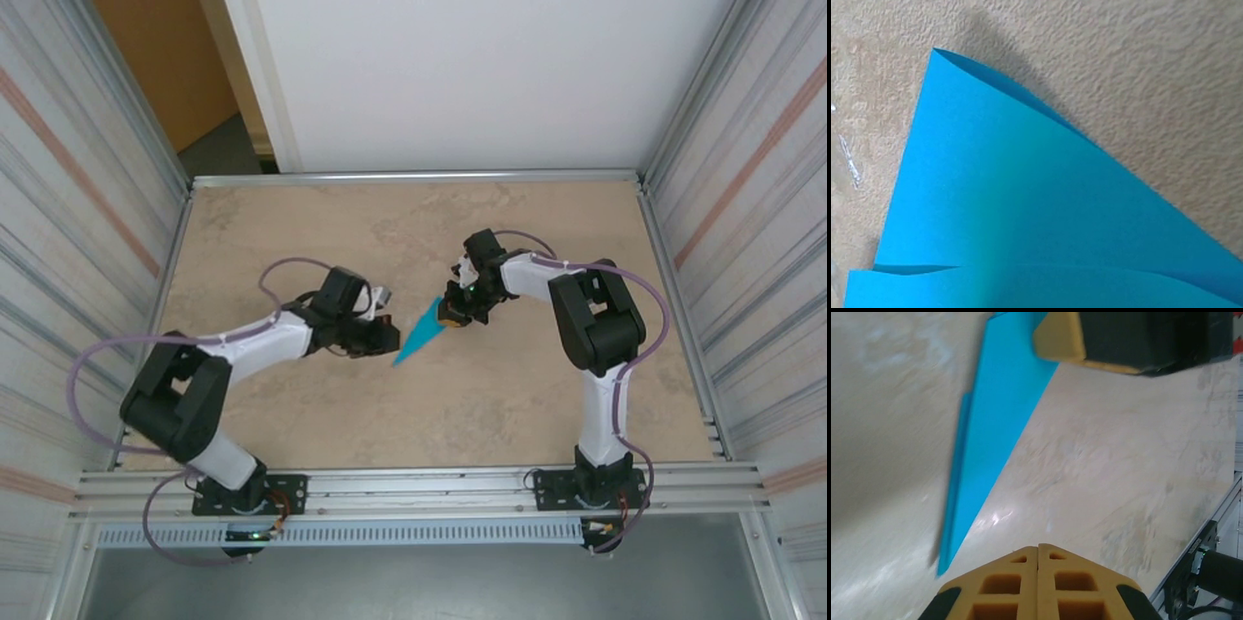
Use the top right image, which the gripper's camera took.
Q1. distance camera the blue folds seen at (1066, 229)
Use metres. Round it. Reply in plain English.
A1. From the viewpoint of this photo, the blue folds seen at (1066, 229) are 0.07 m away.

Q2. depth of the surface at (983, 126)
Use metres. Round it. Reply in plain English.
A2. The depth of the surface at (983, 126) is 0.07 m.

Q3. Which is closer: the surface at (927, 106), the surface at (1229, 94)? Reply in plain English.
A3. Between the surface at (927, 106) and the surface at (1229, 94), the one that comes first in depth is the surface at (1229, 94).

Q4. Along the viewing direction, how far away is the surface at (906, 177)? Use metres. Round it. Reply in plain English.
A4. By my estimate, the surface at (906, 177) is 0.08 m from the camera.

